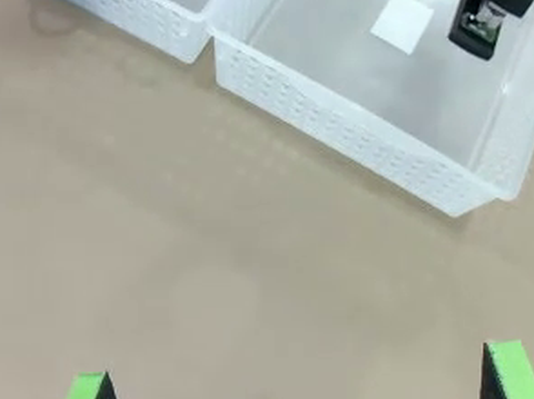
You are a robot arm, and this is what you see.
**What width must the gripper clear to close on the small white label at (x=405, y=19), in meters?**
0.034 m.

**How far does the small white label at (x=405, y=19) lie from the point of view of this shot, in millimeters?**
490 mm.

